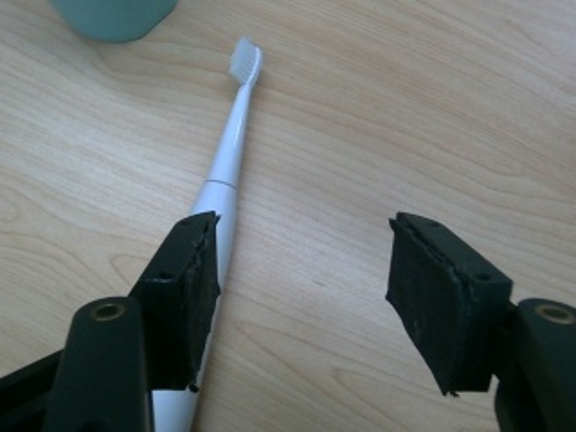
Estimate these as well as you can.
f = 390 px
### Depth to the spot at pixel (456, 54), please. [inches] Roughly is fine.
Around 9 in.

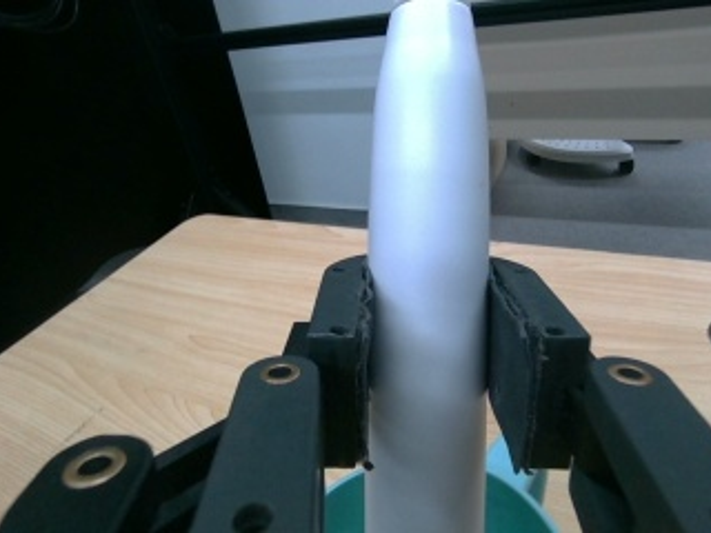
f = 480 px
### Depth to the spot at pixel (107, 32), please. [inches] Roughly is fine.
Around 41 in.

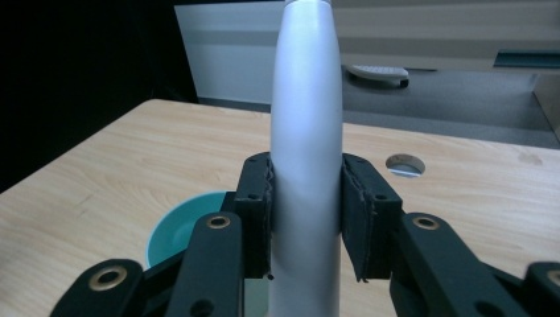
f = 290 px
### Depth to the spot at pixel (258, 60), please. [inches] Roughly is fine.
Around 53 in.

